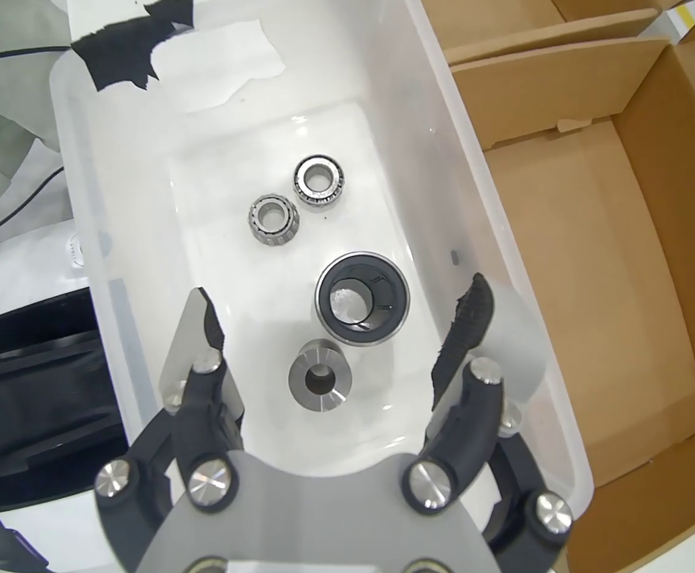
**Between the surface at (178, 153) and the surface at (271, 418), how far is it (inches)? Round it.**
9

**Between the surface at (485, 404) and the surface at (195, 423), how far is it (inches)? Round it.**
3

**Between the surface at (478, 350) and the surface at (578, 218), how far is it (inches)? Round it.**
9

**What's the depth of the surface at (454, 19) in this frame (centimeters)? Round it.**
24

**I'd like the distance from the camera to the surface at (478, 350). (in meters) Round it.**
0.09

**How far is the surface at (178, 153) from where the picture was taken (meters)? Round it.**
0.22

